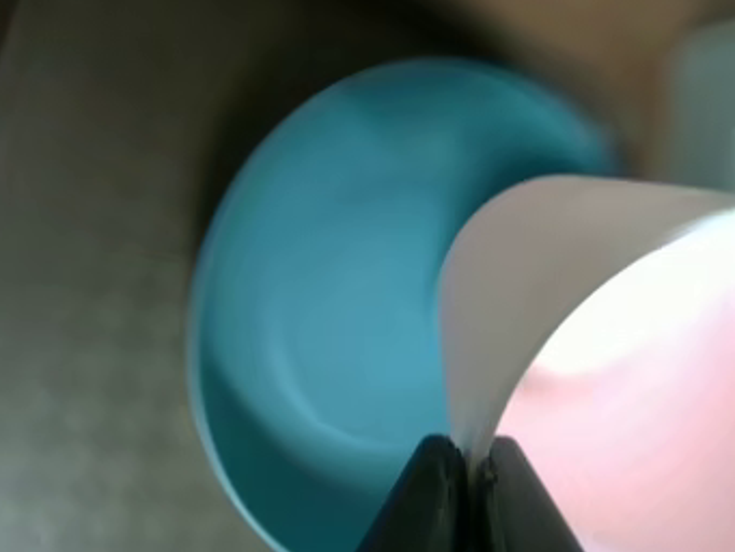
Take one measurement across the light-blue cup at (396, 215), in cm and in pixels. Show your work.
Real size ~ 17.7 cm
Opposite edges: (225, 486), (491, 67)
Size in the image = sqrt((491 - 225)**2 + (486 - 67)**2) = 496 px
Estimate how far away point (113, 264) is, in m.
0.241
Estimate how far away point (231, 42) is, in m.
0.265
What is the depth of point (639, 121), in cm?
39.0
